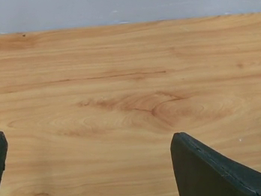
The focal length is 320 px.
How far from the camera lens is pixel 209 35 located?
1.558ft

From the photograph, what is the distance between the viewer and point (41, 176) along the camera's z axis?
32.7 centimetres

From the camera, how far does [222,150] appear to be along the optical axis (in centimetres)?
37.2

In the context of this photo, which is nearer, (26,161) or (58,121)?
(26,161)

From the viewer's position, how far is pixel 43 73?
1.324ft

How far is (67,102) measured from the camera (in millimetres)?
383

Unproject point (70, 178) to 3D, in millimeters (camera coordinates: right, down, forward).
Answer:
(-62, 83, 330)

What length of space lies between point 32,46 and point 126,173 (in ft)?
0.705

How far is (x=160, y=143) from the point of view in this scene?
36.7 centimetres

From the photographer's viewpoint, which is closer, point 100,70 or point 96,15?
point 100,70

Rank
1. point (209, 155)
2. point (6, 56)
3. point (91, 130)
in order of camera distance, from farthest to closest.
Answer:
point (6, 56) > point (91, 130) > point (209, 155)

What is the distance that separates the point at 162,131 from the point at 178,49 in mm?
133

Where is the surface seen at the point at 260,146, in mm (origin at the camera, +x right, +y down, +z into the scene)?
(143, 53, 381)

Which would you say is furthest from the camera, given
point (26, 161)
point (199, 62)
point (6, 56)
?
point (199, 62)

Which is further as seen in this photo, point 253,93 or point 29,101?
point 253,93

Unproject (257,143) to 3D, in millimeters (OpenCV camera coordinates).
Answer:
(140, 51, 382)

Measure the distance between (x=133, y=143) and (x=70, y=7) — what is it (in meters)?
0.200

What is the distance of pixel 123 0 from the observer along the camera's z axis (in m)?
0.439

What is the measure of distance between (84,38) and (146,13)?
0.097 meters

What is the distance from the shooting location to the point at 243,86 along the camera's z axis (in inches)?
16.87

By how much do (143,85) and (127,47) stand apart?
66 mm

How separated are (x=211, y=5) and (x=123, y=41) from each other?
140mm

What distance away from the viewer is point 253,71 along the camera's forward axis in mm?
444
